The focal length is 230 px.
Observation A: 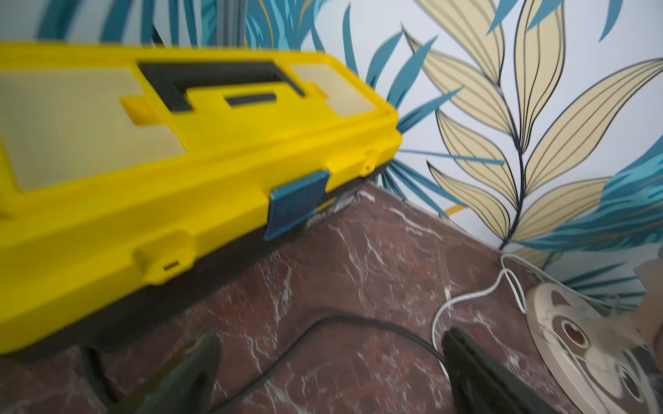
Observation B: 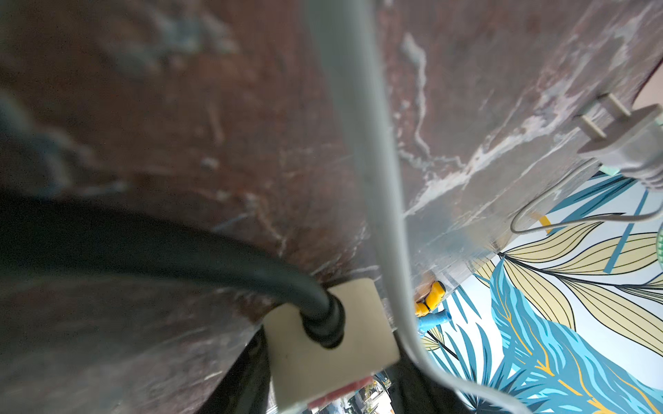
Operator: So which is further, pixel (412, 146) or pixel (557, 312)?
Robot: I think pixel (557, 312).
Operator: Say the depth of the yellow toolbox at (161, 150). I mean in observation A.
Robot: Somewhere near 5.5 inches.
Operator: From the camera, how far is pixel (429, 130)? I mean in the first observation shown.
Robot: Depth: 16.6 inches.
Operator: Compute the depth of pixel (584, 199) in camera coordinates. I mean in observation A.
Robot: The depth is 16.4 inches.
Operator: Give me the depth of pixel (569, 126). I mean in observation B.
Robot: I'd say 4.8 inches.
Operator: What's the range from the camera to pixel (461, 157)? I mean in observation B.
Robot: Estimated at 3.2 inches.
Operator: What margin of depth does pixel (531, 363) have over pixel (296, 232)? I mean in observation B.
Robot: My estimate is 20.1 inches.
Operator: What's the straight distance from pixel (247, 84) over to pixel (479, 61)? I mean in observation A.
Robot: It comes to 13.2 inches.
